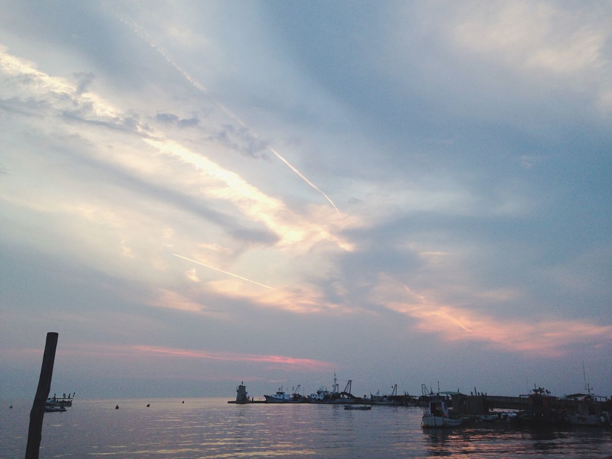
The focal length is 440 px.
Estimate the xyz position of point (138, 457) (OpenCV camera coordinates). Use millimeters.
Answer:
(-17111, 23262, 44688)

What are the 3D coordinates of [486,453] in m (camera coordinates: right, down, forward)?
(19.01, 23.53, 45.97)

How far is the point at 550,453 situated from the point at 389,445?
1751cm

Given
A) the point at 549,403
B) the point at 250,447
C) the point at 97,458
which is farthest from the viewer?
the point at 549,403

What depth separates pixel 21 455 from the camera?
4588 centimetres

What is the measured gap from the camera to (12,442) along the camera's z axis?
58.6 metres

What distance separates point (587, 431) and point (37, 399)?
7800 centimetres

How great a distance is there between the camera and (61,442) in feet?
190

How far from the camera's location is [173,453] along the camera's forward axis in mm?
47625

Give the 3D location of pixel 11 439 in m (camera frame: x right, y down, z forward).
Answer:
(-42.41, 30.16, 62.97)

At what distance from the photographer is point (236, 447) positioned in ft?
172

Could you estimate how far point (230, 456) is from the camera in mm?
44562

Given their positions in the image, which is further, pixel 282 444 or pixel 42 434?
pixel 42 434

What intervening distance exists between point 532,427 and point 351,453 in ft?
155

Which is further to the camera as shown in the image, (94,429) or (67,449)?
(94,429)

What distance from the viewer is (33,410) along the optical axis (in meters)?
22.5

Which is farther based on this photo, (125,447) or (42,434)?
(42,434)

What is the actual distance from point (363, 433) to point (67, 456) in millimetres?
41641

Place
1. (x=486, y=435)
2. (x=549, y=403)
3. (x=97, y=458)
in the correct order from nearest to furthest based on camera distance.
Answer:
(x=97, y=458), (x=486, y=435), (x=549, y=403)

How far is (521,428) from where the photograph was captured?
3004 inches

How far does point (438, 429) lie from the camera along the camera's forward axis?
242ft

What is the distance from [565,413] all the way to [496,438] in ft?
91.9

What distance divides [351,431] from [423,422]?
12.3 meters
